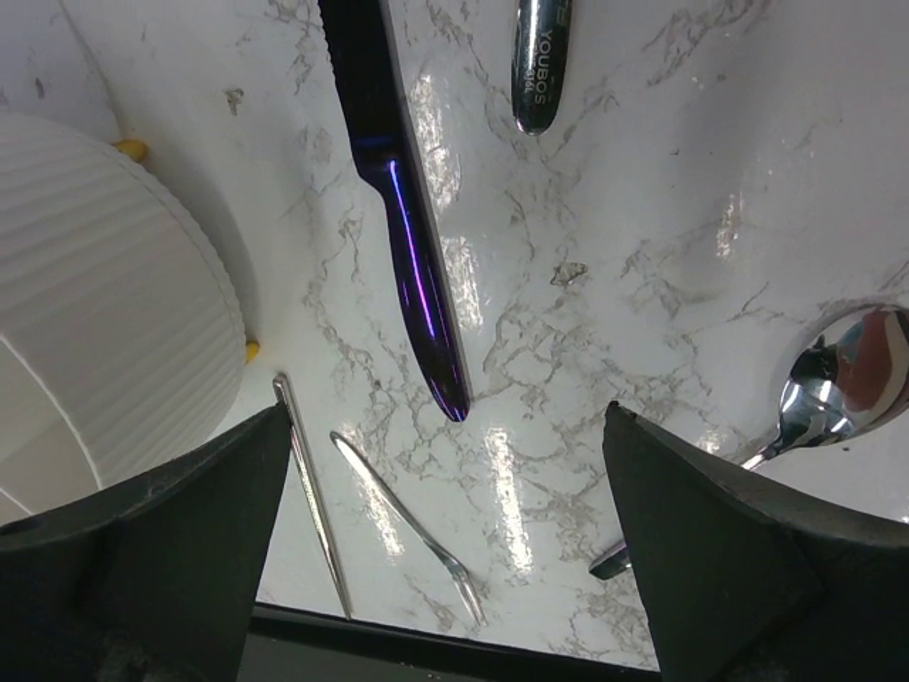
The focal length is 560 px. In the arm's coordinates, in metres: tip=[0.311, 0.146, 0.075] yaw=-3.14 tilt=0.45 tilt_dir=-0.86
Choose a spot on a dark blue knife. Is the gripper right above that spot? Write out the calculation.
Dark blue knife: pixel (358, 24)
Spot straight below the gripper: (498, 314)
Gap right in the image ≈ -0.044 m
Gap up in the image ≈ 0.092 m
Image right, in the arm's axes = (cos(yaw), sin(yaw)) = (cos(-3.14), sin(-3.14)) = (-1.000, -0.002)
Image up, in the arm's axes = (-sin(yaw), cos(yaw)) = (0.002, -1.000)
Move = gap right × image right + gap up × image up = -0.044 × (-1.000, -0.002) + 0.092 × (0.002, -1.000) = (0.044, -0.092) m
New position = tip + move = (0.311, 0.146) + (0.044, -0.092) = (0.355, 0.054) m
Distance to move = √(0.044² + (-0.092)²) = 0.102 m
Lined up (within 0.02 m)? 0.102 ≥ 0.02, so no
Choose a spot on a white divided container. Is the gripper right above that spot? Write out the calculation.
White divided container: pixel (121, 326)
Spot straight below the gripper: (498, 314)
Gap right in the image ≈ -0.098 m
Gap up in the image ≈ 0.016 m (measured in the arm's xy plane; from this camera angle, the point appears below the landing spot)
Image right, in the arm's axes = (cos(yaw), sin(yaw)) = (cos(-3.14), sin(-3.14)) = (-1.000, -0.002)
Image up, in the arm's axes = (-sin(yaw), cos(yaw)) = (0.002, -1.000)
Move = gap right × image right + gap up × image up = -0.098 × (-1.000, -0.002) + 0.016 × (0.002, -1.000) = (0.098, -0.016) m
New position = tip + move = (0.311, 0.146) + (0.098, -0.016) = (0.409, 0.130) m
Distance to move = √(0.098² + (-0.016)²) = 0.099 m
Lined up (within 0.02 m)? 0.099 ≥ 0.02, so no
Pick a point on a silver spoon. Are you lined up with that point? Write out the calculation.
Silver spoon: pixel (847, 384)
Spot straight below the gripper: (498, 314)
Gap right in the image ≈ 0.114 m
Gap up in the image ≈ -0.006 m
Image right, in the arm's axes = (cos(yaw), sin(yaw)) = (cos(-3.14), sin(-3.14)) = (-1.000, -0.002)
Image up, in the arm's axes = (-sin(yaw), cos(yaw)) = (0.002, -1.000)
Move = gap right × image right + gap up × image up = 0.114 × (-1.000, -0.002) + (-0.006) × (0.002, -1.000) = (-0.114, 0.006) m
New position = tip + move = (0.311, 0.146) + (-0.114, 0.006) = (0.197, 0.152) m
Distance to move = √((-0.114)² + 0.006²) = 0.114 m
Lined up (within 0.02 m)? 0.114 ≥ 0.02, so no
